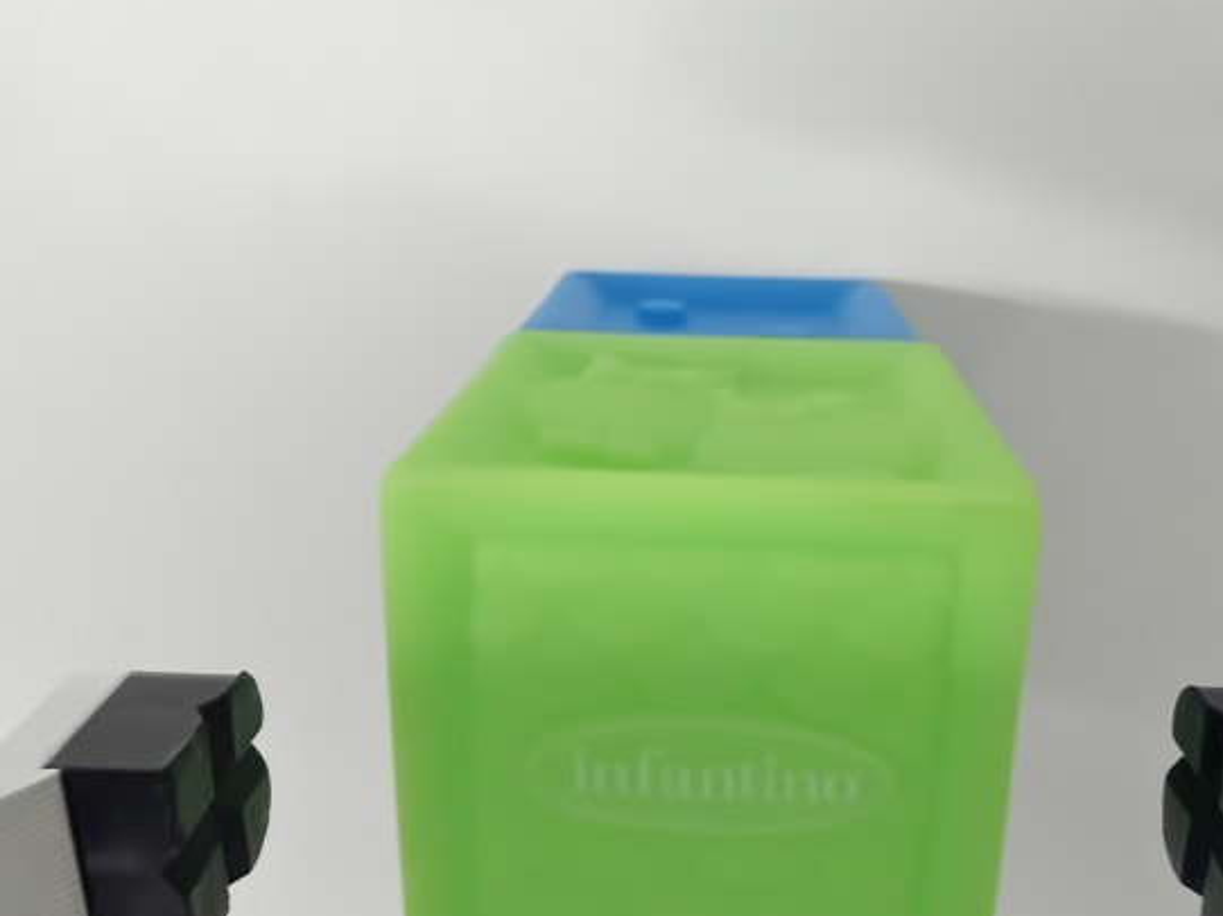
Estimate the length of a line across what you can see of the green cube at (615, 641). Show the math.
Actual size ~ 5.2 cm
Opposite edges: (389, 641), (1025, 641)
Size in pixels = 1025 - 389 = 636 px
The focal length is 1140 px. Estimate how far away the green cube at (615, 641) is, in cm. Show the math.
Depth = focal length * actual size / size in pixels = 1140 * 5.2 / 636 = 9.3 cm
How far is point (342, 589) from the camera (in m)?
0.21
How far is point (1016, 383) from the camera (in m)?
0.19
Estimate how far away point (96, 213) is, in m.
0.19
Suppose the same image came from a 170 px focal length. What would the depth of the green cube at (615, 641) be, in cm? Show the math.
Depth = focal length * actual size / size in pixels = 170 * 5.2 / 636 = 1.4 cm
